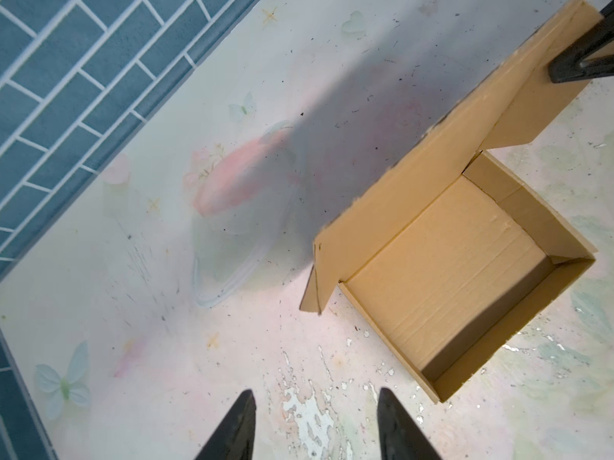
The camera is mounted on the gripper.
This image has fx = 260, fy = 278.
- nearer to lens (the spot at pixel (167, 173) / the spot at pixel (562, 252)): spot at pixel (562, 252)
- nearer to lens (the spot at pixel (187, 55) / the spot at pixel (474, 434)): spot at pixel (474, 434)
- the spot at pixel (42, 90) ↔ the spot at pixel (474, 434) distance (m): 0.666
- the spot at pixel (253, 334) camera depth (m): 0.339
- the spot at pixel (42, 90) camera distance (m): 0.370
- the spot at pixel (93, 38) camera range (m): 0.371
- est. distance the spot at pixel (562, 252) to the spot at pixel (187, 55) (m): 0.591
